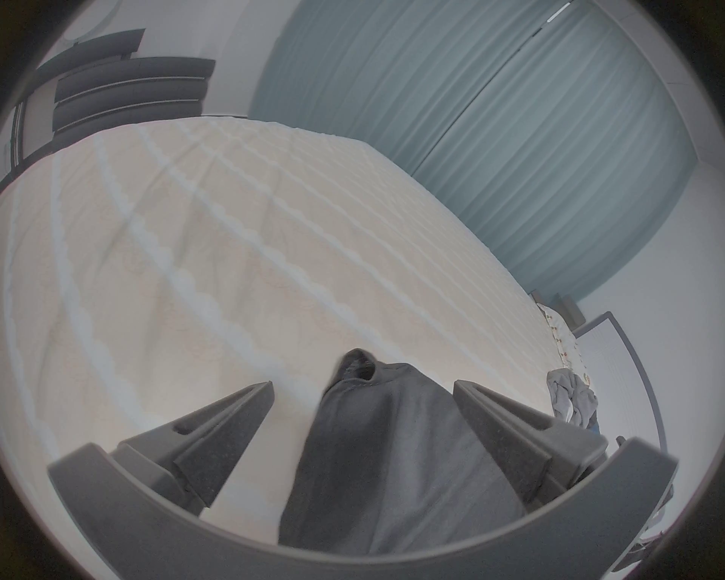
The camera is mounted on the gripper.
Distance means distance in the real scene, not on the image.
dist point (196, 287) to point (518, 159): 60.4 in.
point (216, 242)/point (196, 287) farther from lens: Point (216, 242).
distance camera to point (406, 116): 38.3 in.
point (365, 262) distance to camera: 9.3 in.
